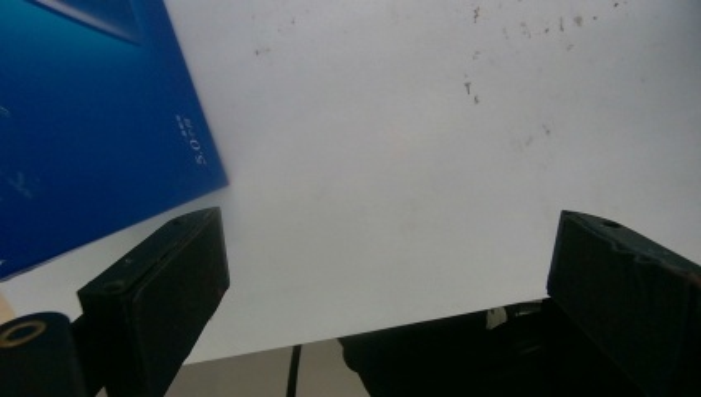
### is the open-topped blue box seen at (90, 124) further away than 0.3 m from cam
no

### Determine the distance from the open-topped blue box seen at (90, 124) to point (513, 371). (in m) Just the number.
0.49

### Is point (349, 308) or is point (513, 371) the farther one from the camera?
point (513, 371)

